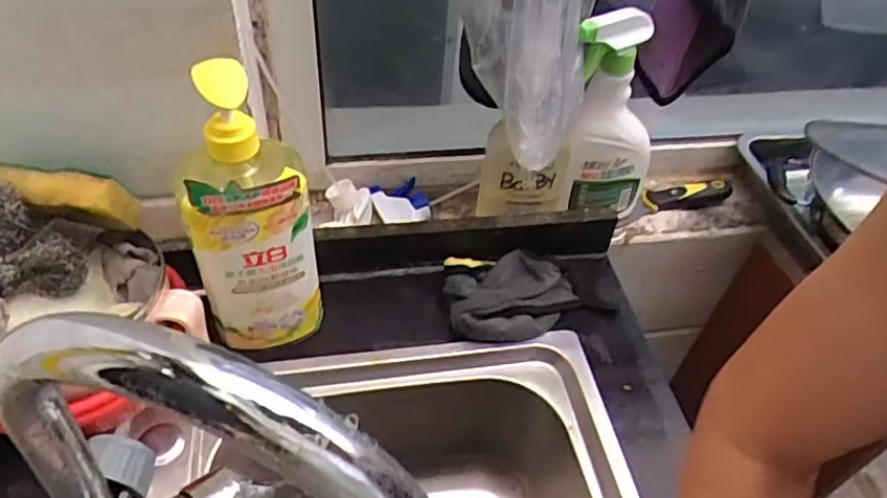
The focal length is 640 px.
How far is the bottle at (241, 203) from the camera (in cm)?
50.4
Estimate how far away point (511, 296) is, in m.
0.614
